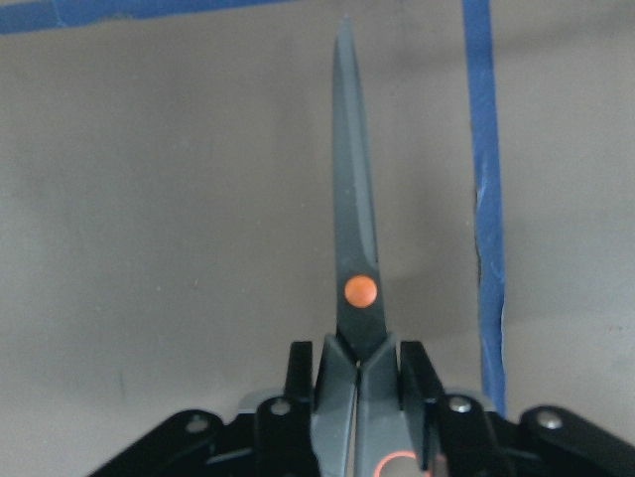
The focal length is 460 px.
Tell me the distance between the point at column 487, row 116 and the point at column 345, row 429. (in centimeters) 12.5 cm.
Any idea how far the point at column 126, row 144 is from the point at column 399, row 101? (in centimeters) 10.6 cm.
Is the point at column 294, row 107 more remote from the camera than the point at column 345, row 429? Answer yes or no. Yes.
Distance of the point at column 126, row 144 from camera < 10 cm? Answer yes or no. No.
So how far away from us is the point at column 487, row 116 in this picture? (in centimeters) 17.7 cm.
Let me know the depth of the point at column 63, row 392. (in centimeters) 19.3 cm.
